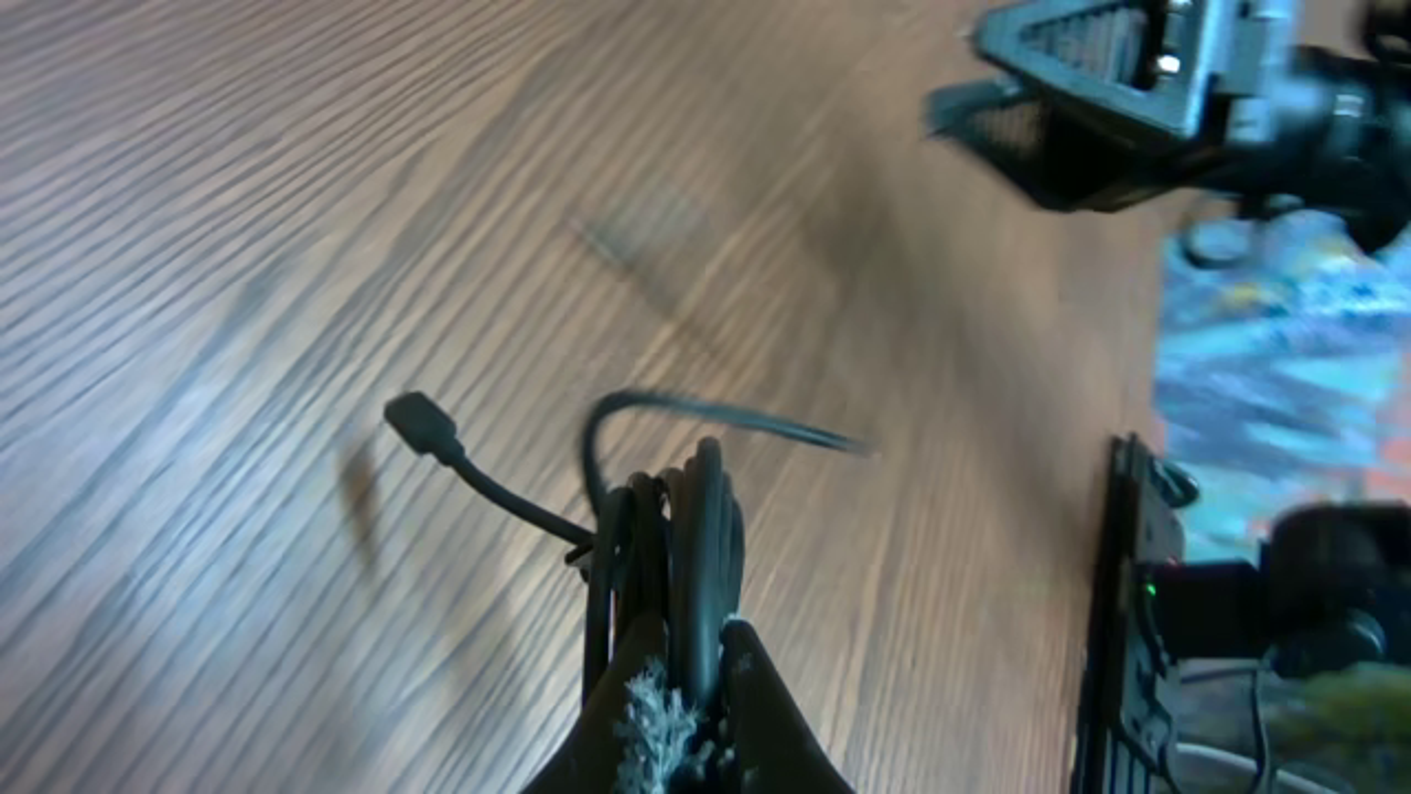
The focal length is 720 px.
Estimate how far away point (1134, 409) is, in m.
0.632
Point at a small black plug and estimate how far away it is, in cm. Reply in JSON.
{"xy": [413, 415], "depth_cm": 24.2}
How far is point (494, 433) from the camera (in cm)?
26.1
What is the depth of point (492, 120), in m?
0.296
